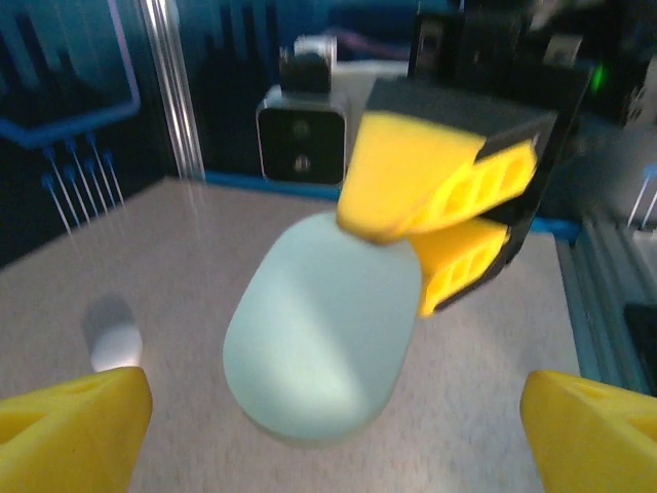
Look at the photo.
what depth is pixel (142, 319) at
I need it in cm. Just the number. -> 45
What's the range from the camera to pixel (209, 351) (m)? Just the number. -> 0.40
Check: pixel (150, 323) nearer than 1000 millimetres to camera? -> Yes
